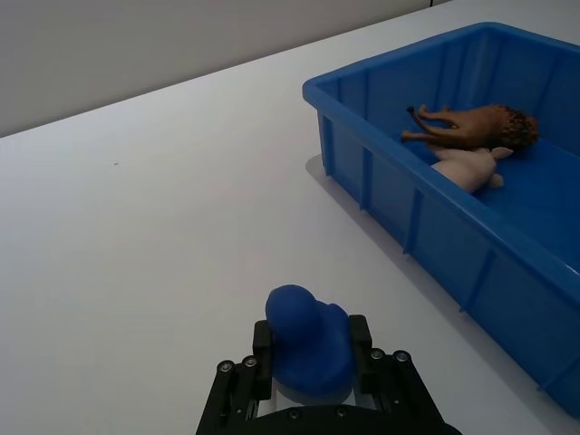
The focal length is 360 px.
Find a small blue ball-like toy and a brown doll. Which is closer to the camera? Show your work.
Small blue ball-like toy: pixel (313, 349), depth ≈ 16.2 cm
Brown doll: pixel (492, 126), depth ≈ 24.3 cm
Compare the depths: 16.2 < 24.3
Answer: small blue ball-like toy
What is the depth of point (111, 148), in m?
0.345
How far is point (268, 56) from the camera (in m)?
0.460
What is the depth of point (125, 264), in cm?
24.1
